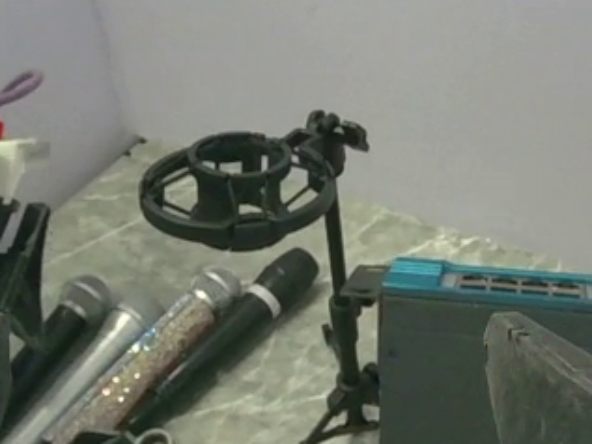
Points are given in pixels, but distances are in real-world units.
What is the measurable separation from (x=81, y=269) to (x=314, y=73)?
12.78 inches

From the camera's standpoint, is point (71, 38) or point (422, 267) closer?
point (422, 267)

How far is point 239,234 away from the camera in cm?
38.6

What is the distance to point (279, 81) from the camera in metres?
0.87

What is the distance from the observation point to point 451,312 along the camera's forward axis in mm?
374

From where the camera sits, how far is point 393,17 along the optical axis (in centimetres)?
74.4

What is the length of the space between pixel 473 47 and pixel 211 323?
0.34 metres

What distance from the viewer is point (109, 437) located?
40.1cm

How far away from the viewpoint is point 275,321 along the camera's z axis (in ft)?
2.53

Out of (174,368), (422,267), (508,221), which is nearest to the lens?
(422,267)

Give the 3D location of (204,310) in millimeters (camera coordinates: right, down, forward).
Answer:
(-85, 81, 745)

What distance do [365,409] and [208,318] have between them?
0.17 metres

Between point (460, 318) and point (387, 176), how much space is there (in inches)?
19.53

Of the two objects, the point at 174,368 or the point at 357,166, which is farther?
the point at 357,166

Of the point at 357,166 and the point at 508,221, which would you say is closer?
the point at 508,221

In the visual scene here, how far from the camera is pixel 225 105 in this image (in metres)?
0.94

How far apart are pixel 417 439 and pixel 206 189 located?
15.9 centimetres

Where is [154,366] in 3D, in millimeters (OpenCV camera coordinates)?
(-125, 127, 709)

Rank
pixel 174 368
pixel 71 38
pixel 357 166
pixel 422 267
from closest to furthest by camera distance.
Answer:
pixel 422 267, pixel 174 368, pixel 357 166, pixel 71 38

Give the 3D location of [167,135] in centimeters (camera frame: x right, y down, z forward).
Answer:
(-16.6, -11.2, 103.9)

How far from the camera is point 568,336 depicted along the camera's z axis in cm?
36.1

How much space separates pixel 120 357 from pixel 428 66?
387mm

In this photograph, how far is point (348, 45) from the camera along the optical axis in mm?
792
